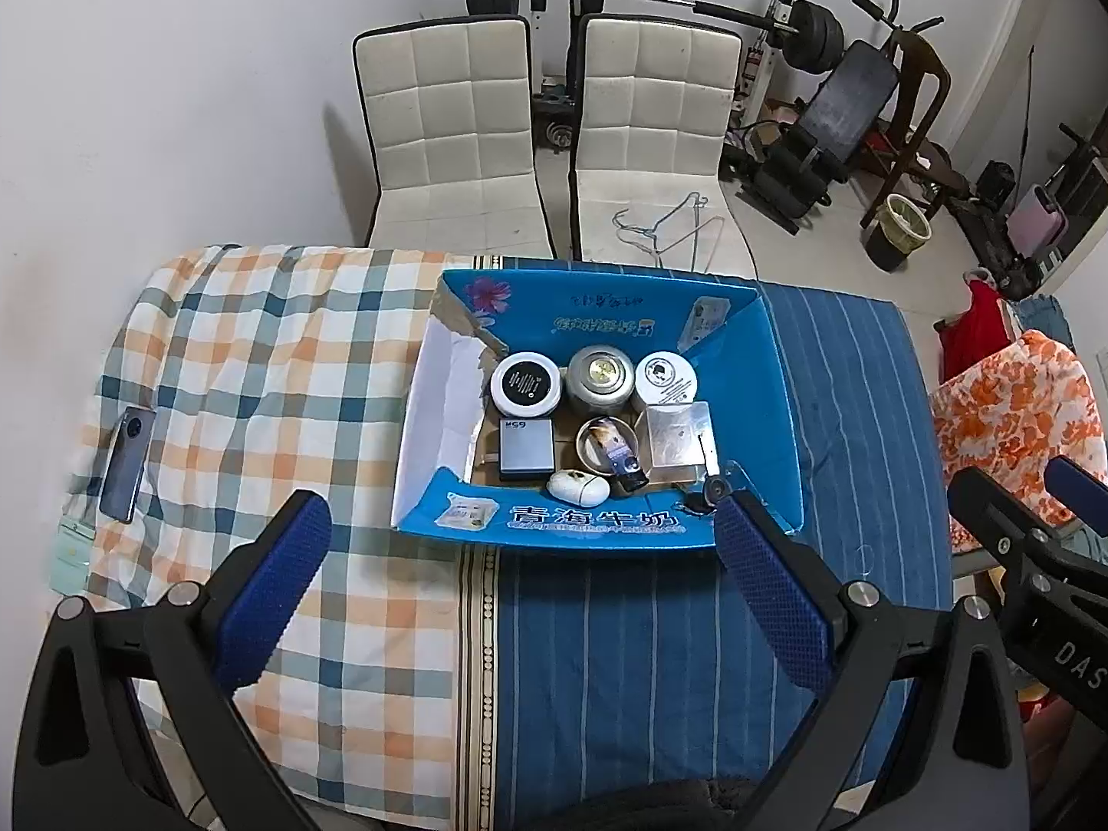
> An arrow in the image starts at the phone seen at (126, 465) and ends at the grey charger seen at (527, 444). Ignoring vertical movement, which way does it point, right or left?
right
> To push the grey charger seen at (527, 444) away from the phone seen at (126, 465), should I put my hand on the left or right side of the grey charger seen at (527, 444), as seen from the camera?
left
